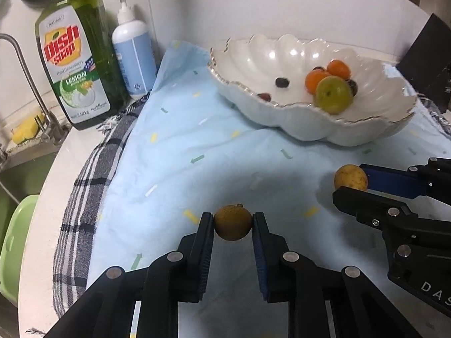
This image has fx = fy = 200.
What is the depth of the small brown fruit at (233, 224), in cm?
12.0
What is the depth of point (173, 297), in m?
0.061
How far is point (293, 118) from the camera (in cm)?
16.1
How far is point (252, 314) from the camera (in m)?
0.110
